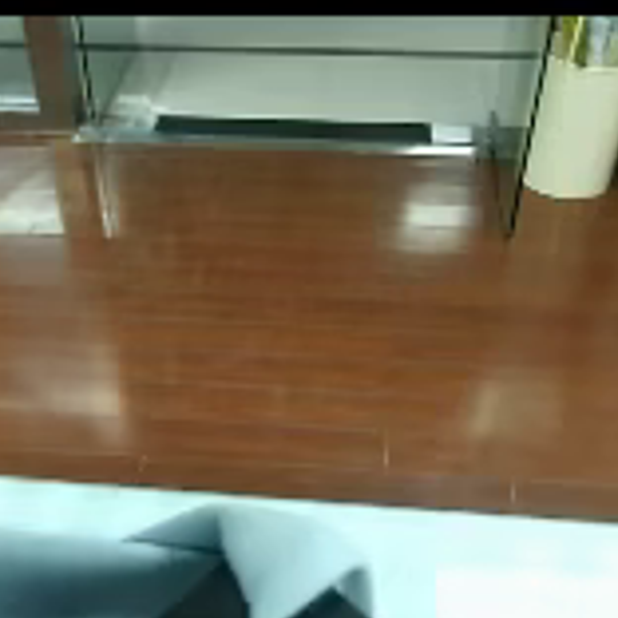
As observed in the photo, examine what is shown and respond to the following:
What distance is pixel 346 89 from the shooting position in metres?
1.42

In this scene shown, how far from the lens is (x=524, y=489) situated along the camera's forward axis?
80.6 cm

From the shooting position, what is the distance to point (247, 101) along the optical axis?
1449 mm

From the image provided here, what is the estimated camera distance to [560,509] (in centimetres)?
81.2

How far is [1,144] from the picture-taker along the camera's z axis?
4.365ft

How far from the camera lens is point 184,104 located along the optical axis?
1461 mm

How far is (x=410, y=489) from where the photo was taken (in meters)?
0.81

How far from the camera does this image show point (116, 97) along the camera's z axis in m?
1.47
